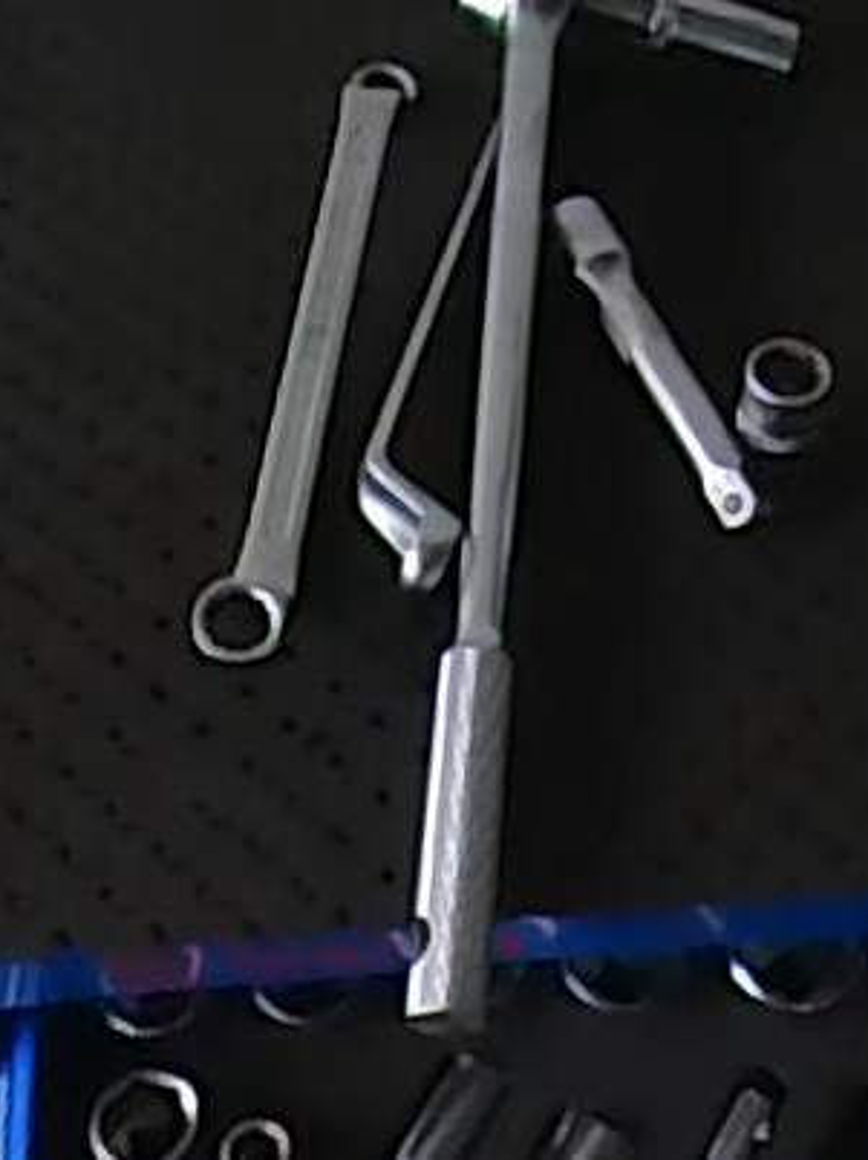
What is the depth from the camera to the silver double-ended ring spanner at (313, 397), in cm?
54.7
